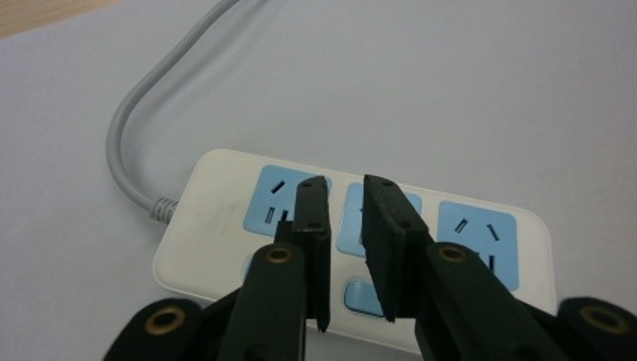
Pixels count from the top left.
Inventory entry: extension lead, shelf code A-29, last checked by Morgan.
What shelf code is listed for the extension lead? The extension lead's shelf code is A-29.
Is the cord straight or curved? Curved
distance from pixel (316, 250) to the power strip at pixel (218, 218)? I need it in millimeters. Roughly is fine. Tell me briefly. I'd say 84 mm.
What's the distance from my viewpoint to the power strip at pixel (218, 218)? I need it in millimeters. Roughly is fine. Tell me briefly. Somewhere near 147 mm.
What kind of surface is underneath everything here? A plain, pale grey surface
In this picture, how far from the camera is pixel (96, 175)? I need it in millimeters. Roughly is fine. Tell me briefly. Somewhere near 191 mm.
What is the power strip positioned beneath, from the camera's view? The black gripper fingers
